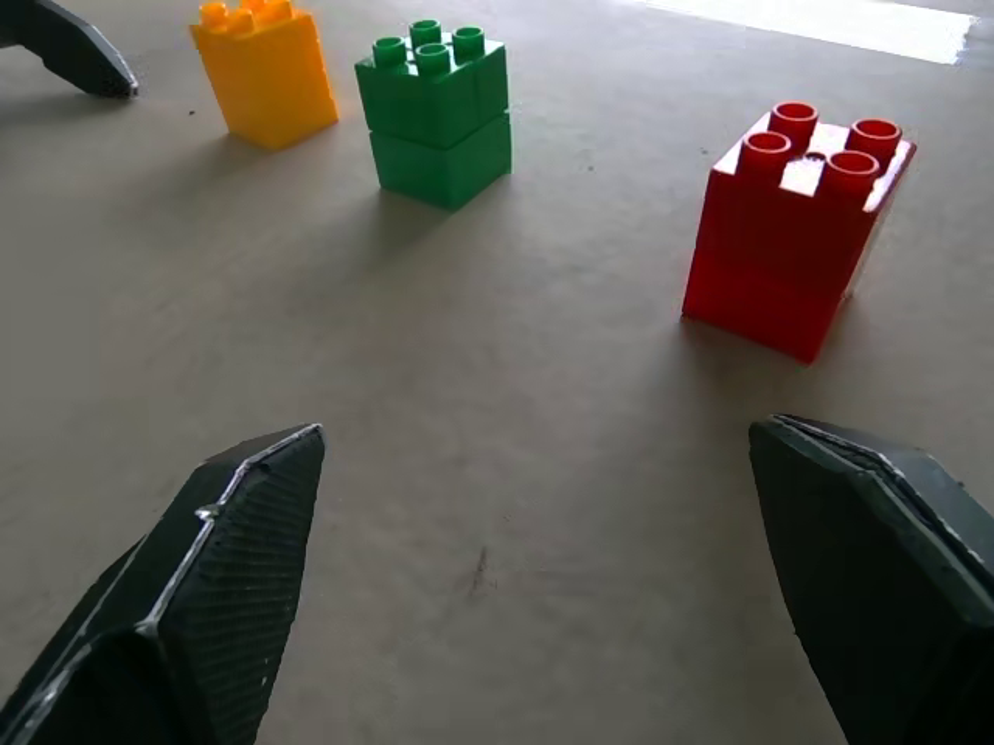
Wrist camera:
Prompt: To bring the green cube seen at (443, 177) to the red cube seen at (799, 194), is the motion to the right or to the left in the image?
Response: right

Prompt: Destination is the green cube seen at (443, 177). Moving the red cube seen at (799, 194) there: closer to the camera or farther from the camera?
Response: farther

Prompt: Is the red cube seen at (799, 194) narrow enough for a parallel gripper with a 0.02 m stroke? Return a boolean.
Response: false

